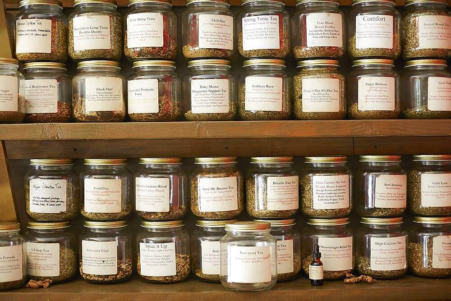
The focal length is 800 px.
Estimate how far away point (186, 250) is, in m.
2.207
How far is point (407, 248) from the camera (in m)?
2.226
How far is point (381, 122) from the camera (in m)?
2.105
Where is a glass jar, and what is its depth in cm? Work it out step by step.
Position in the image: (248, 257)
Edges: (247, 221), (249, 290)
Apparent span = √((249 - 247)² + (290 - 221)²) = 69 px
Actual span ≈ 17.8 cm
Depth = focal length · actual span / apparent span = 800 · 17.8 / 69 = 206.4 cm
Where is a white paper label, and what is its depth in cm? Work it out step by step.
Position in the image: (249, 264)
Edges: (228, 265), (270, 263)
Apparent span = √((270 - 228)² + (265 - 263)²) = 42 px
Actual span ≈ 10.8 cm
Depth = focal length · actual span / apparent span = 800 · 10.8 / 42 = 205.7 cm
